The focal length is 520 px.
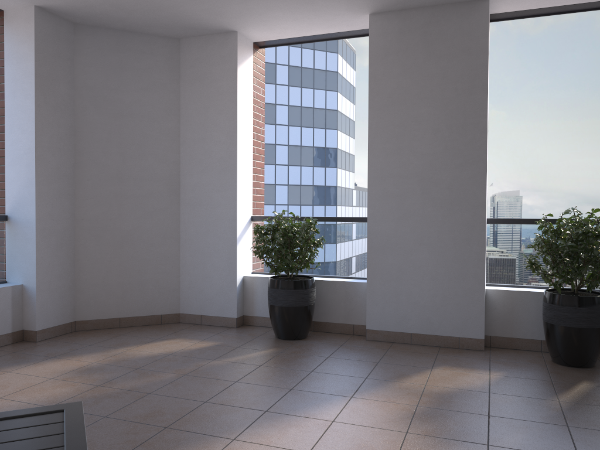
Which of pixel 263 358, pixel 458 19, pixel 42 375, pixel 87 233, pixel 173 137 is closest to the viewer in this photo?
pixel 42 375

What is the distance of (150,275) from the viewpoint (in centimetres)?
521

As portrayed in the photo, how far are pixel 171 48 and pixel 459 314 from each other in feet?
12.3

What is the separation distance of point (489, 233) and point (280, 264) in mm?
1876

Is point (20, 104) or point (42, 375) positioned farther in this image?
point (20, 104)

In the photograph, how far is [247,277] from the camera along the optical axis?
5236 millimetres

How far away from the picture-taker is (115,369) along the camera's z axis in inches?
148

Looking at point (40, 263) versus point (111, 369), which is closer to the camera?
point (111, 369)

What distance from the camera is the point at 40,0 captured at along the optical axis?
14.3 feet

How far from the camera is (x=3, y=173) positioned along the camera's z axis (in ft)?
15.1

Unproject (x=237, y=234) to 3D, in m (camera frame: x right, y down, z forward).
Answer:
(-0.62, 0.09, 5.10)

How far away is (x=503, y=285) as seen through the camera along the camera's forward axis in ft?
15.0

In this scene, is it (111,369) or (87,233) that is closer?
(111,369)

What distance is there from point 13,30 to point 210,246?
2579 mm

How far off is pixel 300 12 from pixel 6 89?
2.68 meters

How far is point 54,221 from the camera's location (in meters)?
4.68

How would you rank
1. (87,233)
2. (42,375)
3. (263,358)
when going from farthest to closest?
(87,233) → (263,358) → (42,375)

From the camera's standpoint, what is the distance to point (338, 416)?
2.92m

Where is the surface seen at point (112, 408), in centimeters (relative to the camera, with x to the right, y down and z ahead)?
(-108, 106, 301)

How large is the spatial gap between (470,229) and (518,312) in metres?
0.81

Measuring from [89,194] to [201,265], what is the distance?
4.16 ft

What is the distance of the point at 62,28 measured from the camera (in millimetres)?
4733

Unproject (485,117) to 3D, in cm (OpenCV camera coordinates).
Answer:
(153, -89, 428)
